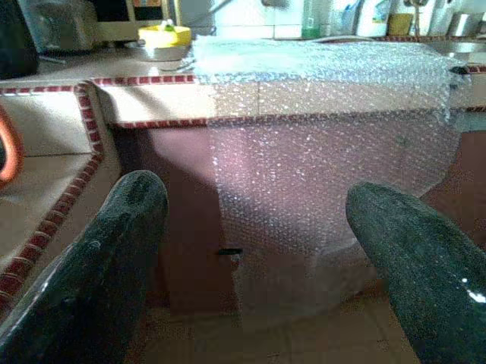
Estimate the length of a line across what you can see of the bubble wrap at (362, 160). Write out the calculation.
True size ≈ 46.6 cm
Opposite edges: (217, 186), (457, 144)
Size in the image = √((457 - 217)² + (186 - 144)²) = 244 px
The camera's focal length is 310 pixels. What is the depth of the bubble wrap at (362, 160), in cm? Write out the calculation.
Distance = focal length · true size / size in the image = 310 · 46.6 / 244 = 59.2 cm
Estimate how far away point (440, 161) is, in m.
0.61
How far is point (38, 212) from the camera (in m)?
0.36
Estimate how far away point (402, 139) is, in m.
0.58
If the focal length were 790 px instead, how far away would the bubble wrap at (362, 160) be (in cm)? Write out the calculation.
Distance = focal length · true size / size in the image = 790 · 46.6 / 244 = 150.9 cm
